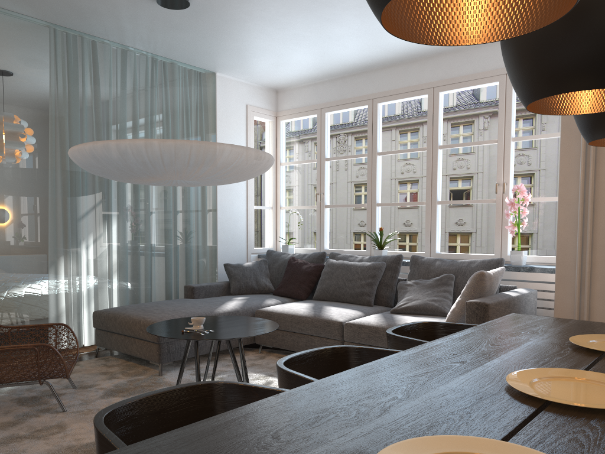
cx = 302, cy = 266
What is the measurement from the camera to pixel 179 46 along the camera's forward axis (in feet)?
15.8

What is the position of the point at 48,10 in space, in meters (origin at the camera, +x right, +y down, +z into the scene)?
(-1.97, -1.98, 4.05)

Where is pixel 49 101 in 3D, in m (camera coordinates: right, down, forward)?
(-2.09, -1.36, 4.31)

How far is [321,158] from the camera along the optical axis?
234 inches

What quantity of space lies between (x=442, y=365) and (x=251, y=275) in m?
3.91

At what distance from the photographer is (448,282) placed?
4196mm

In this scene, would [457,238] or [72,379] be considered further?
[457,238]

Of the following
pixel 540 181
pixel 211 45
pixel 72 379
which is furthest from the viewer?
pixel 540 181

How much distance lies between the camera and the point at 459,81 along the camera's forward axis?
4848 millimetres

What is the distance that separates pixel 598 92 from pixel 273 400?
1.20 metres

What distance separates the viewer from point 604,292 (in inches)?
131

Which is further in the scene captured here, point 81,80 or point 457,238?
point 457,238

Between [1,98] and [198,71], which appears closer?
[1,98]

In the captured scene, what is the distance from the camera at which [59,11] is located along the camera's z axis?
407cm

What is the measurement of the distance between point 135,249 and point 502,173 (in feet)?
11.3

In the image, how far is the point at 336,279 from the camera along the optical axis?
4.85 m

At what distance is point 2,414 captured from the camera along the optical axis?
10.1 ft

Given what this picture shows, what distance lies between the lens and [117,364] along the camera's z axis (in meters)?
4.23

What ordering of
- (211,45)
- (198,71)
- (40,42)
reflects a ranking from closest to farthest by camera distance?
(40,42) → (211,45) → (198,71)

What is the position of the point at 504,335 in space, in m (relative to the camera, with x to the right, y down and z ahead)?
(0.81, 0.28, 2.09)

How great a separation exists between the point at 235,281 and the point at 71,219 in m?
1.65

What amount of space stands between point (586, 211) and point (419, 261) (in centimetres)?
146

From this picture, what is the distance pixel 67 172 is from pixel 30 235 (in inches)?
24.5
